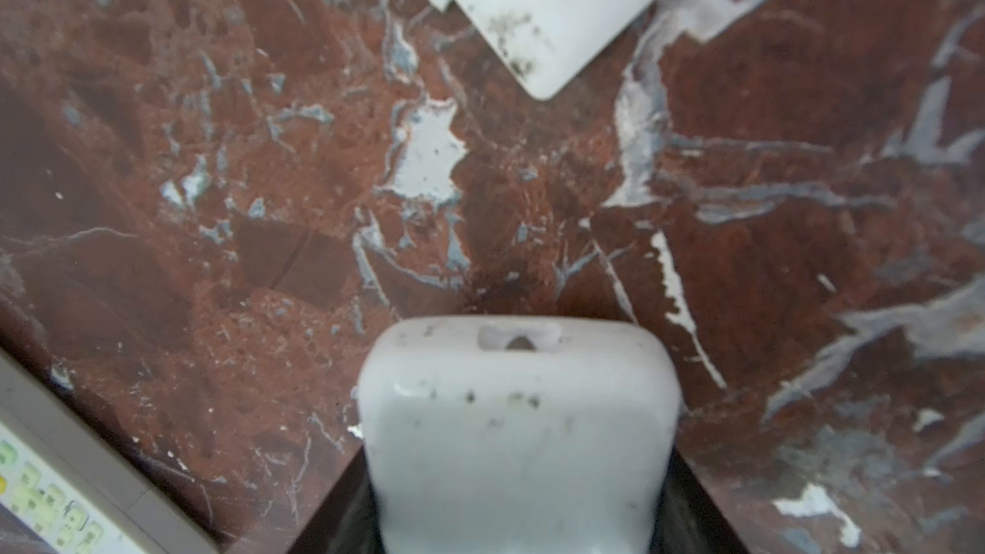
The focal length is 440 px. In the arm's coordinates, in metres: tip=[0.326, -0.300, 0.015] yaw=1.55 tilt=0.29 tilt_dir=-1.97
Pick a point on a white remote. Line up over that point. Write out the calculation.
White remote: pixel (16, 417)
Where the gripper would land: (520, 473)
Offset right in the picture ~ -0.172 m
Offset up in the picture ~ -0.028 m (measured in the arm's xy plane; from this camera angle, the point appears above the landing spot)
Picture right, in the arm's axes = (cos(yaw), sin(yaw)) = (cos(1.55), sin(1.55)) = (0.021, 1.000)
Picture up, in the arm's axes = (-sin(yaw), cos(yaw)) = (-1.000, 0.021)
Move = offset right * picture right + offset up * picture up = -0.172 * (0.021, 1.000) + (-0.028) * (-1.000, 0.021) = (0.024, -0.173) m
Goal = tip + move = (0.326, -0.300) + (0.024, -0.173) = (0.350, -0.473) m
Distance to move = sqrt(0.024**2 + (-0.173)**2) = 0.175 m
Lined up before moving (within 0.02 m)? 0.175 >= 0.02, so no
